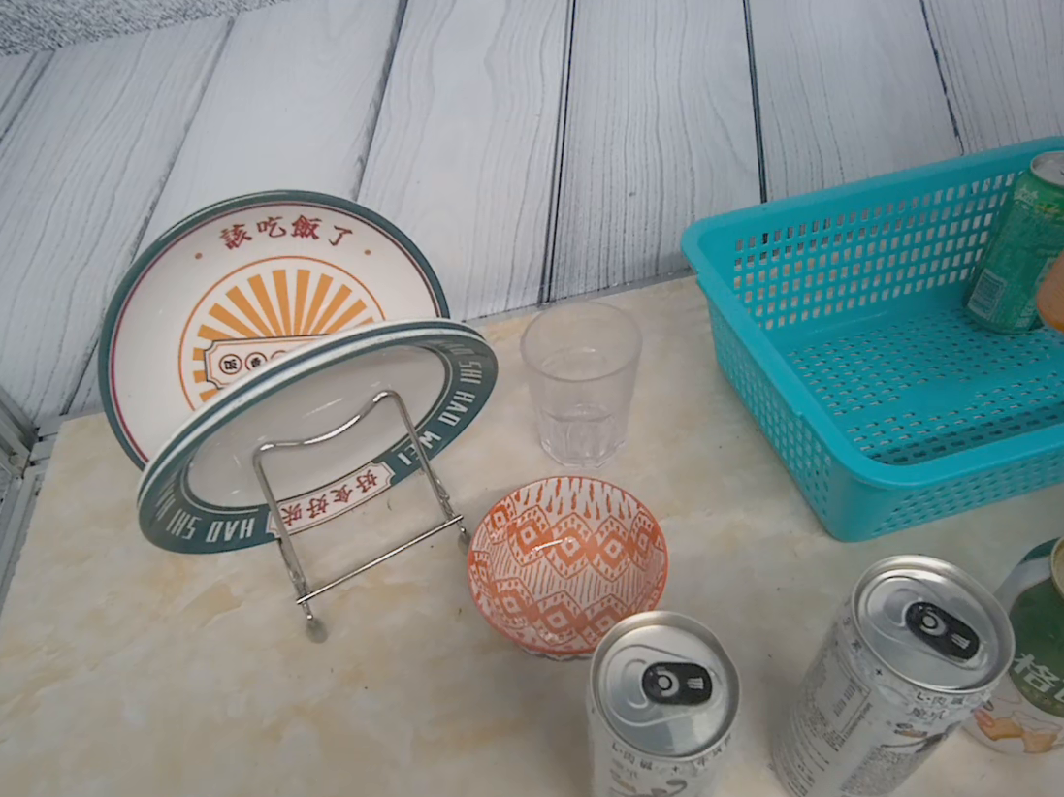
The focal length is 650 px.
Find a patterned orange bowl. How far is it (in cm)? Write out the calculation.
Position in the image: (567, 556)
Edge pixels: (487, 618), (644, 506)
Span in the image = √((644 − 487)² + (618 − 506)²) = 193 px
Actual span ≈ 11.3 cm
Depth = focal length × actual span ÷ span in the image = 650 × 11.3 ÷ 193 = 38.1 cm
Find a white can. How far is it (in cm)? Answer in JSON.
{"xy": [911, 665], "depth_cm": 23.0}
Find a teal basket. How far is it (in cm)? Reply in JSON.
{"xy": [917, 414], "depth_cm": 48.2}
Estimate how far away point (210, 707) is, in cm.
39.2
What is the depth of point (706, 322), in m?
0.570
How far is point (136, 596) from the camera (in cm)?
44.5
